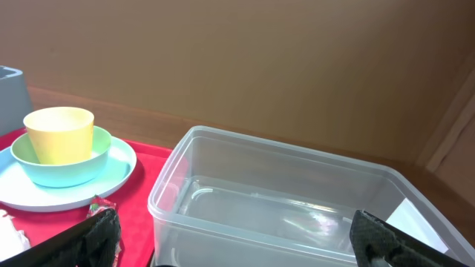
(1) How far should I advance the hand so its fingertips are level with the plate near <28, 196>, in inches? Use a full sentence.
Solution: Depth-wise, along the approach, the plate near <28, 196> lies in front of the fingers by 6.5 in.
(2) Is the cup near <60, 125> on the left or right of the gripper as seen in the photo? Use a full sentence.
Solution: Relative to the gripper, the cup near <60, 125> is on the left.
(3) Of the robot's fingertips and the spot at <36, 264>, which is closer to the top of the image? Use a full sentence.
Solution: The robot's fingertips are nearer the top of the image than the spot at <36, 264>.
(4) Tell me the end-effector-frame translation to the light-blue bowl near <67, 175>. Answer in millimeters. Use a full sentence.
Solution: Using the gripper's own axes, the move from the fingertips to the light-blue bowl near <67, 175> is 217 mm to the left, 106 mm down and 182 mm forward.
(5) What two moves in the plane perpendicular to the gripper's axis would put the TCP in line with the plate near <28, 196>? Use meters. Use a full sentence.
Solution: In the gripper's own frame, pointing the fingers straight at the plate near <28, 196> calls for a shift of 0.261 m to the left and 0.127 m down.
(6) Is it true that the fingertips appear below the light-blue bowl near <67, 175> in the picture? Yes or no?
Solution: Yes.
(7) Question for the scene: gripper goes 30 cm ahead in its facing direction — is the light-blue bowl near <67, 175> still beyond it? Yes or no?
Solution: no
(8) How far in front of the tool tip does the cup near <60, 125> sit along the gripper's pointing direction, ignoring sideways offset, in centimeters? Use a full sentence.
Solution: Looking down the gripper's axis, the fingertips are behind the cup near <60, 125> by 20.9 cm.
